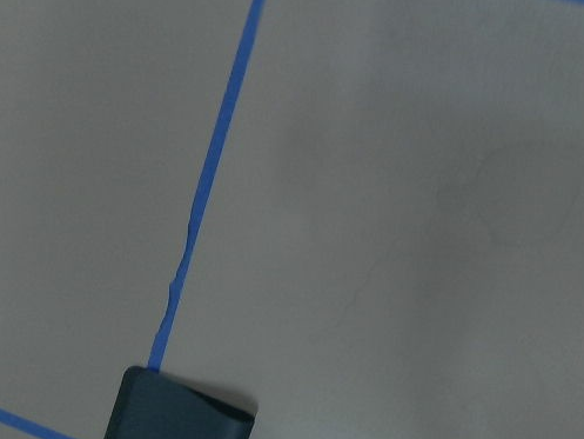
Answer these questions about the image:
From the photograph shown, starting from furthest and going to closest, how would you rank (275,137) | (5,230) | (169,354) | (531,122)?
1. (5,230)
2. (169,354)
3. (275,137)
4. (531,122)

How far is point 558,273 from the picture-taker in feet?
1.050

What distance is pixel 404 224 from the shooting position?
339mm

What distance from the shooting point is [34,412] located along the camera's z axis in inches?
15.89

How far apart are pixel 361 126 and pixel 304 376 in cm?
16.7

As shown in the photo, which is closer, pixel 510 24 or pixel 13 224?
pixel 510 24

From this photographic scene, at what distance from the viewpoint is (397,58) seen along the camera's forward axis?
335mm

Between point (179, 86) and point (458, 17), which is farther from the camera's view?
point (179, 86)

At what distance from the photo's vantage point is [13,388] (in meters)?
0.407

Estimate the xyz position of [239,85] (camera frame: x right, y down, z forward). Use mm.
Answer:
(-34, -87, 358)

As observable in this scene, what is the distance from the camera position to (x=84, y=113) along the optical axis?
1.258 ft

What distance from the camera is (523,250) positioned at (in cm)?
32.4

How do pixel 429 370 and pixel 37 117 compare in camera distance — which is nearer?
pixel 429 370

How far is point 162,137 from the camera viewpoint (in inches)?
14.61

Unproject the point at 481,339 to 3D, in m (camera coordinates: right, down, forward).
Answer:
(0.118, 0.075, 0.331)

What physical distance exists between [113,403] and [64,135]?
0.628 ft

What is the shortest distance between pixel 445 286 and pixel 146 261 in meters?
0.202

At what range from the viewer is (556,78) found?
0.316m

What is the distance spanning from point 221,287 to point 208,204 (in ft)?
0.186

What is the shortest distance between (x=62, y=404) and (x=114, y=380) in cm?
4.6

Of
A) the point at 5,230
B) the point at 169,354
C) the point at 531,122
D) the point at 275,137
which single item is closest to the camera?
the point at 531,122

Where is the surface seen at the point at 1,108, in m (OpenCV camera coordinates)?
(-0.206, -0.078, 0.398)

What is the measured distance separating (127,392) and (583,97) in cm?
35.2
